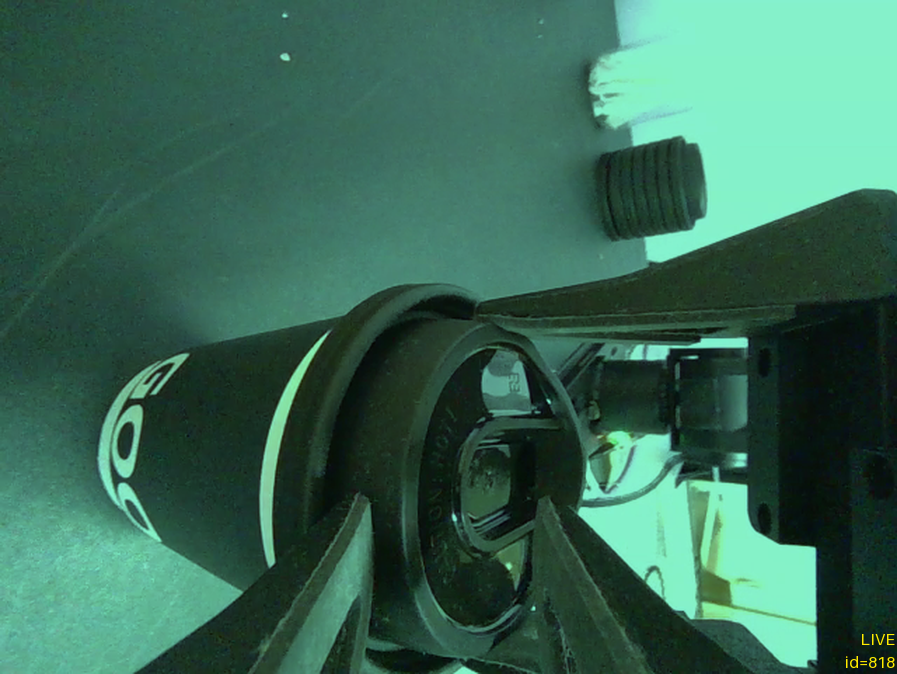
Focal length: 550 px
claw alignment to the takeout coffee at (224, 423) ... Left: 4.9 cm and up: 0.5 cm.
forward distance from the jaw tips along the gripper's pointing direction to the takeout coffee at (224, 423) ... 2.5 cm.
